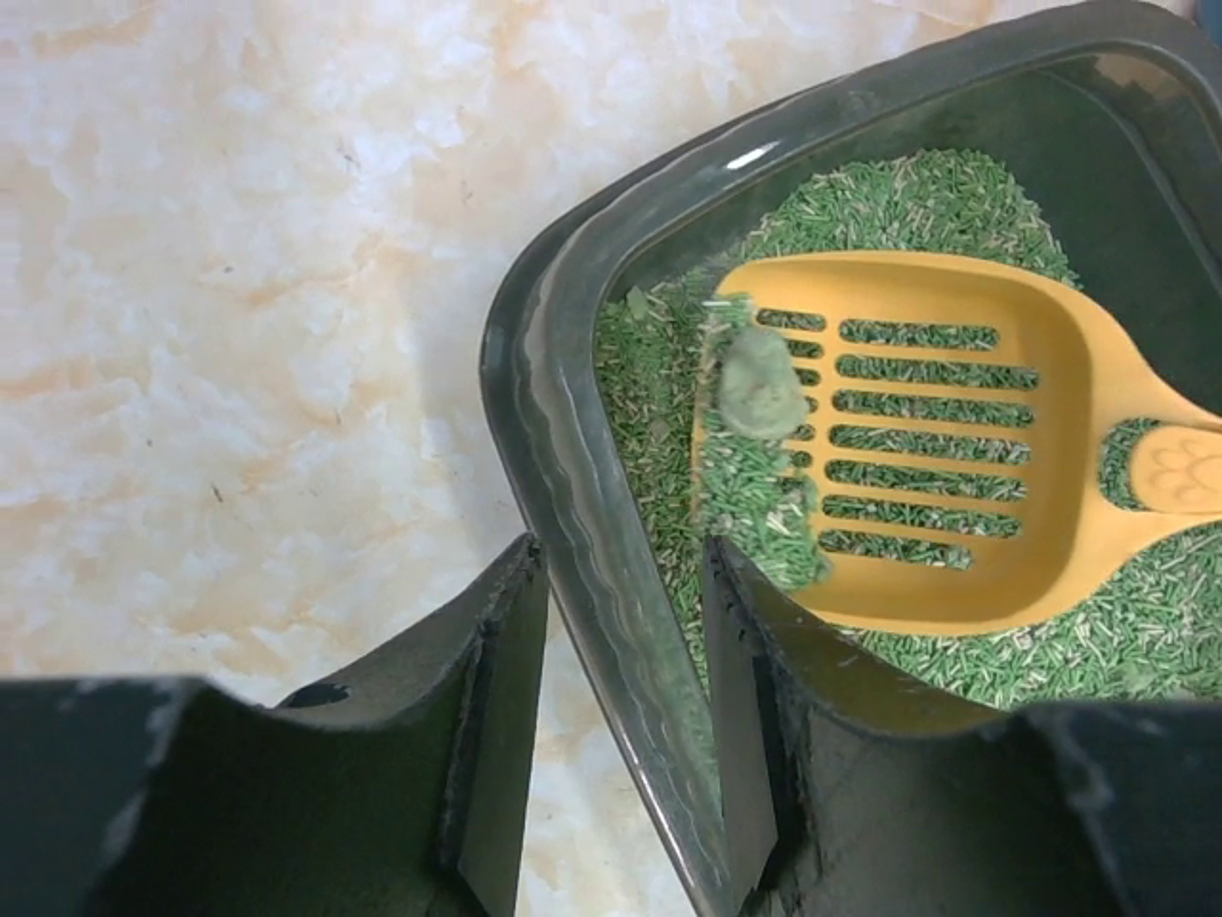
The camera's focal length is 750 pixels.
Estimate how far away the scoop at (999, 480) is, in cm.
20.1
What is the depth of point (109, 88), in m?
0.307
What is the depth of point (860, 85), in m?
0.200
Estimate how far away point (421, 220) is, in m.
0.309
